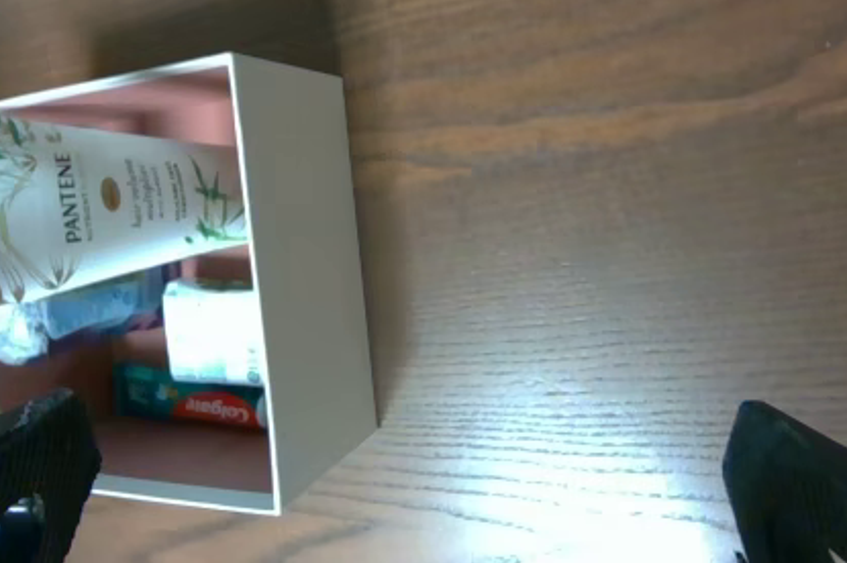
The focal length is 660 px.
The left-right offset of the toothpaste packet @ 186,396 with respect to the end effector is 126 millimeters left.
Compared with the fingertips, the container @ 309,256 sits off to the side by 43 millimeters left.
The gripper's remaining advance to be level with the toothpaste packet @ 186,396 is 233 millimeters.
